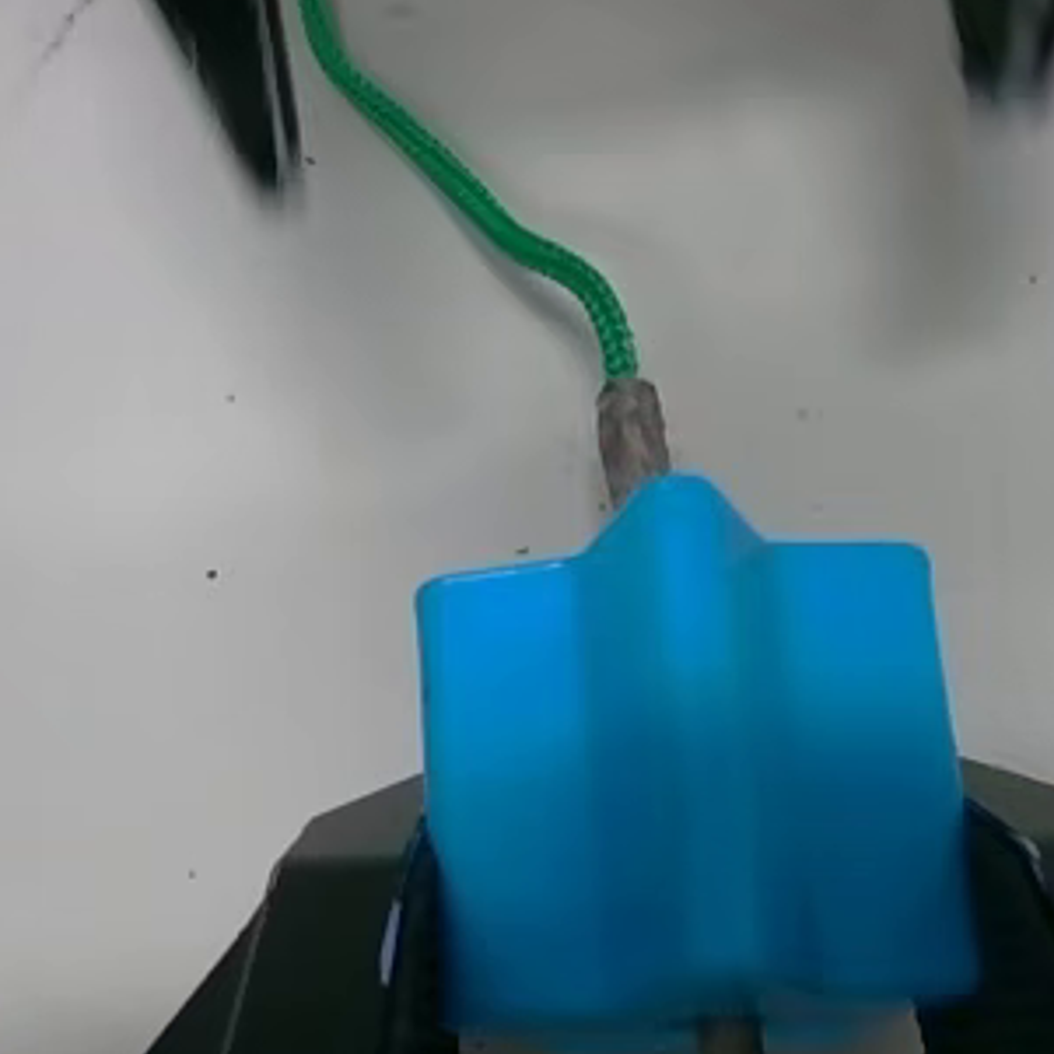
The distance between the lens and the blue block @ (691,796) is 73 mm.
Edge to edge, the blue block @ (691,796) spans 31 mm.
